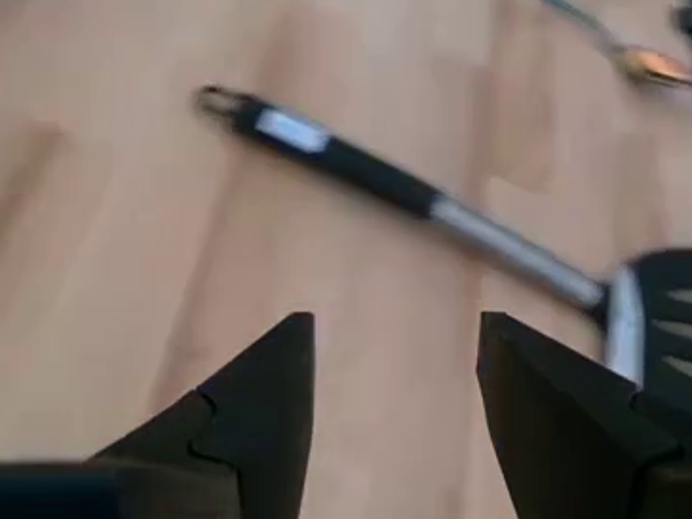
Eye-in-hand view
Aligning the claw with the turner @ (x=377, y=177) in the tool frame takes 0.01 m to the right and 0.02 m down.
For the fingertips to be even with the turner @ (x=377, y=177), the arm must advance 0.20 m.
